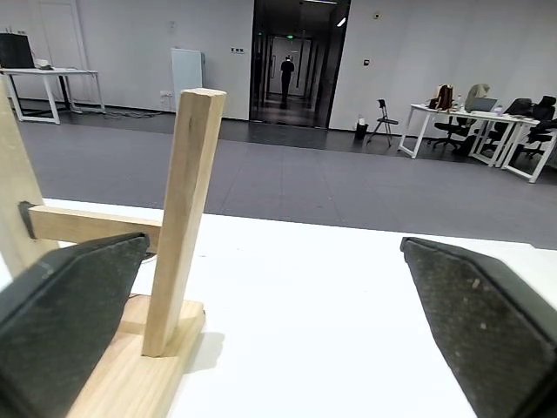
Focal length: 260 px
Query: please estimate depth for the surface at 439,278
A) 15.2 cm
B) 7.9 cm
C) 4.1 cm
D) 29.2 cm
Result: B
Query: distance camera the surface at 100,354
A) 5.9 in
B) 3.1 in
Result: B
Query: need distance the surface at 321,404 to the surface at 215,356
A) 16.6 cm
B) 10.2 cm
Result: B
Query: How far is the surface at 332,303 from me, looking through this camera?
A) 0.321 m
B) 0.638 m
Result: A
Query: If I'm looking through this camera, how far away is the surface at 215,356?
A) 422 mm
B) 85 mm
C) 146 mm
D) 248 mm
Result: D
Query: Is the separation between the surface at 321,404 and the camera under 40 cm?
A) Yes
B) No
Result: A
